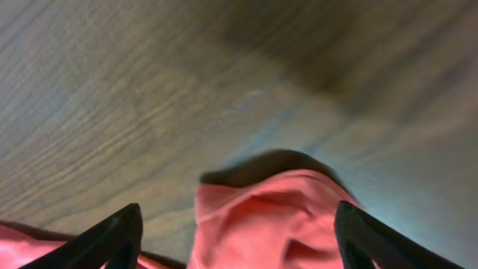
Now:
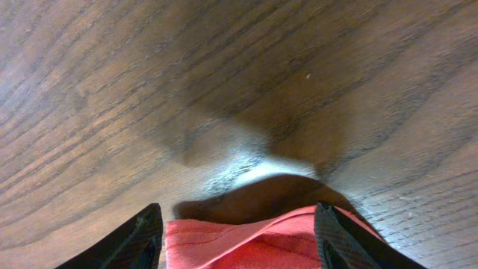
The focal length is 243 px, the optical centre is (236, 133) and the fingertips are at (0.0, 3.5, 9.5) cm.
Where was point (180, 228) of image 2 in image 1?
[204, 189]
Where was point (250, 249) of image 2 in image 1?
[252, 202]
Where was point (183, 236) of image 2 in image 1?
[207, 194]
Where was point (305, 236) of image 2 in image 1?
[294, 193]
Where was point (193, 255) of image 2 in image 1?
[214, 207]
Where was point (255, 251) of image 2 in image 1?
[257, 204]
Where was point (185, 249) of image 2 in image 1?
[208, 203]
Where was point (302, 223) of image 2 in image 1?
[292, 183]
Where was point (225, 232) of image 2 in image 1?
[237, 191]
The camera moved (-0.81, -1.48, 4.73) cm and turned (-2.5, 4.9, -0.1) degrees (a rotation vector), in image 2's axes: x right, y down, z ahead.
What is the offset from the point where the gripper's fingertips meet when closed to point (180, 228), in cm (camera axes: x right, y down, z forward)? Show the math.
Match in image 1: (204, 189)
Lens distortion: small
Without the rotation = (204, 189) rotated by (2.5, -4.9, 0.1) degrees = (183, 179)
Shift in y = 179 − 228 = -49 px
Pixels from centre = 179 − 133 = 46 px
Depth = (focal length × move down − pixels from centre × move ahead) ÷ shift = (243 × (-1.48) − 46 × 4.73) ÷ (-49) = (-359.64 − 217.58) ÷ (-49) = -577.22 ÷ (-49) = 11.8 cm
Right of the camera = (x − centre x) × depth ÷ focal length = (180 − 236) × 11.8 ÷ 243 = -2.7 cm
Down from the camera = (y − centre y) × depth ÷ focal length = (228 − 133) × 11.8 ÷ 243 = 4.6 cm
From the fingertips = (right, down, depth) − fingertips = (-2.7, 4.6, 11.8) − (0.0, 3.5, 9.5) = (-2.7, 1.1, 2.3) cm
Is that point where the fingertips would close? no
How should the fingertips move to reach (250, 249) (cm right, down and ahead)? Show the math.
Match in image 1: (252, 202)
Lens distortion: small
Without the rotation = (252, 202) rotated by (2.5, -4.9, 0.1) degrees = (231, 191)
Shift in y = 191 − 249 = -58 px
Pixels from centre = 191 − 133 = 58 px
Depth = (focal length × move down − pixels from centre × move ahead) ÷ shift = (243 × (-1.48) − 58 × 4.73) ÷ (-58) = (-359.64 − 274.34) ÷ (-58) = -633.98 ÷ (-58) = 10.9 cm
Right of the camera = (x − centre x) × depth ÷ focal length = (250 − 236) × 10.9 ÷ 243 = 0.6 cm
Down from the camera = (y − centre y) × depth ÷ focal length = (249 − 133) × 10.9 ÷ 243 = 5.2 cm
From the fingertips = (right, down, depth) − fingertips = (0.6, 5.2, 10.9) − (0.0, 3.5, 9.5) = (0.6, 1.7, 1.4) cm
Is that point where the fingertips would close? no
